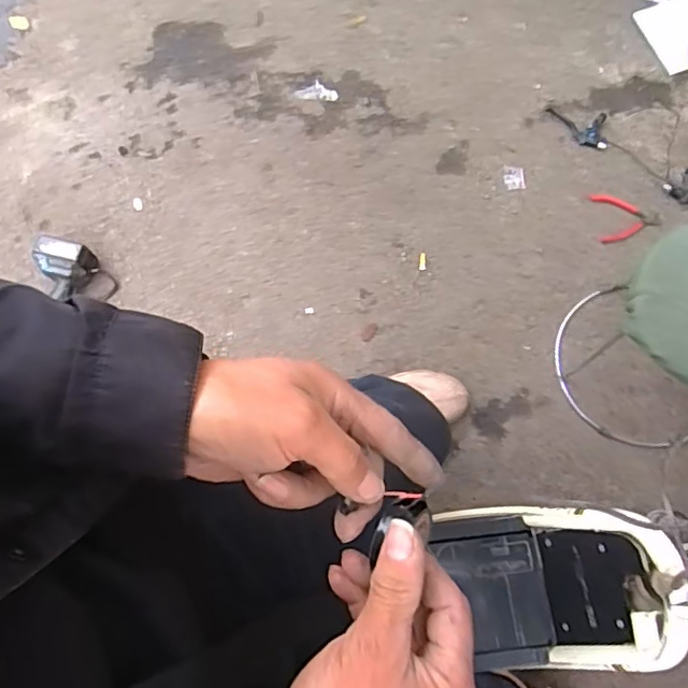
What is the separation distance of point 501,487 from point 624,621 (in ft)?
1.491

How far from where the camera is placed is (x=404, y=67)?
4.958 ft

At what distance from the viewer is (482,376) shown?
1257mm

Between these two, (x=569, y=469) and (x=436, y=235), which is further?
(x=436, y=235)

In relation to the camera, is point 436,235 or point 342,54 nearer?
point 436,235

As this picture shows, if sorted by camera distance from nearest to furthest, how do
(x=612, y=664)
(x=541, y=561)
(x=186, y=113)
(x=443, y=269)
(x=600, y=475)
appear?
(x=612, y=664) < (x=541, y=561) < (x=600, y=475) < (x=443, y=269) < (x=186, y=113)

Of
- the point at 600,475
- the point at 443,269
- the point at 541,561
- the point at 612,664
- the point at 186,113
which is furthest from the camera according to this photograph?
the point at 186,113

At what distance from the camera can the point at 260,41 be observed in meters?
1.544

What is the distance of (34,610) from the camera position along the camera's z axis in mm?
274

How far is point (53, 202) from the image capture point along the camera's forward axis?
1402 mm

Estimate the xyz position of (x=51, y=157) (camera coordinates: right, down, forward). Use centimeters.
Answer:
(-69.7, -44.3, 144.4)

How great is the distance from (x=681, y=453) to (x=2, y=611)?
4.010 feet

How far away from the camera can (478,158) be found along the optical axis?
1.413 meters

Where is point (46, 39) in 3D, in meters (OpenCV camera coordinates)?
(-0.753, -0.771, 1.544)

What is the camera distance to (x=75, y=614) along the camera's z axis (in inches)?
11.58

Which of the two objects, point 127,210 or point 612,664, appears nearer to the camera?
point 612,664

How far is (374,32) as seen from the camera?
1.539 m

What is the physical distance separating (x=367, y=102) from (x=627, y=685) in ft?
4.340

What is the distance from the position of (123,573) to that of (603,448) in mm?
1087

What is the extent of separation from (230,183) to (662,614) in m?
1.179

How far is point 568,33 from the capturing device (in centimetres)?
150.2

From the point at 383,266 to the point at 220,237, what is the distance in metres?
0.373

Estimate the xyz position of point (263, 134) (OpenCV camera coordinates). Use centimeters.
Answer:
(-19.1, -49.7, 145.1)
